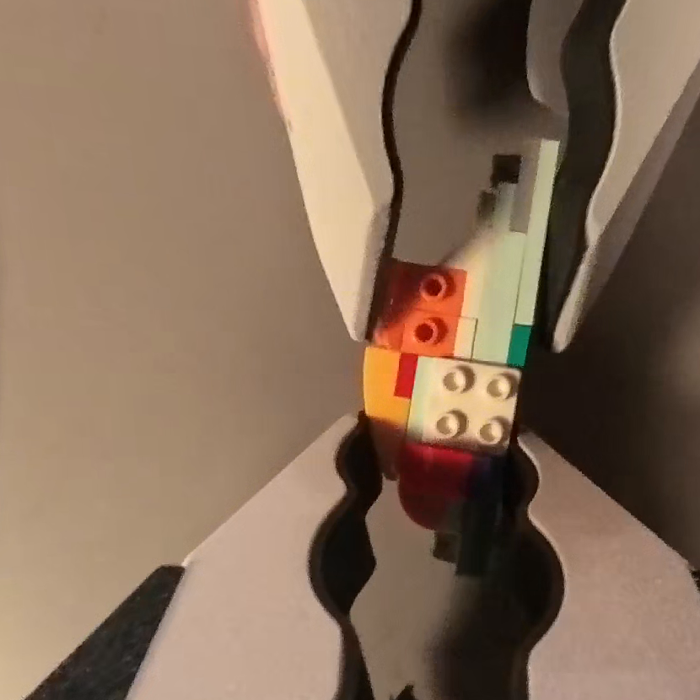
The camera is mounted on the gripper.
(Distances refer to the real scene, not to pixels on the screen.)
Between point x=572, y=510 and point x=582, y=284, the distance is 42 millimeters.
Relative to the camera, point x=268, y=505 sits at a depth of 106 millimeters.
From the lens, point x=11, y=235 is about 178 millimeters away.
Depth-wise, of point x=521, y=46 and point x=572, y=510, the nearer is point x=572, y=510.
Seen from the camera, point x=609, y=68 lies at a depth of 112 millimeters.
